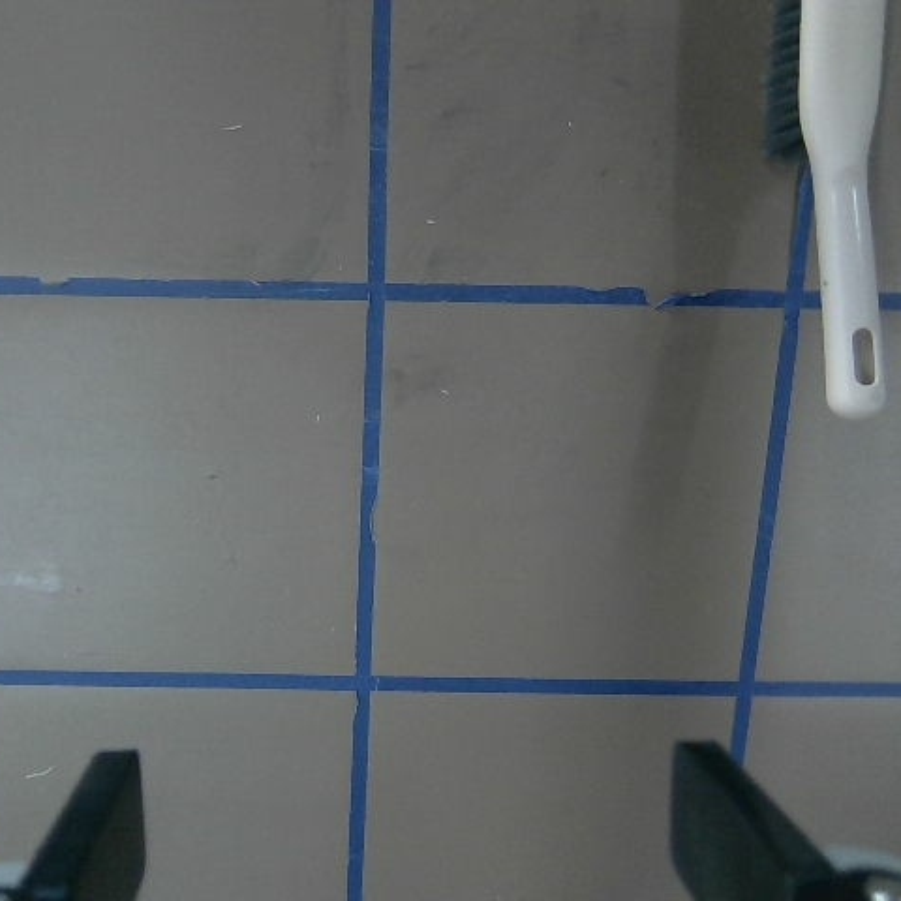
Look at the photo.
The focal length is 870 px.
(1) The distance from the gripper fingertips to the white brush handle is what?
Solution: About 43.1 cm
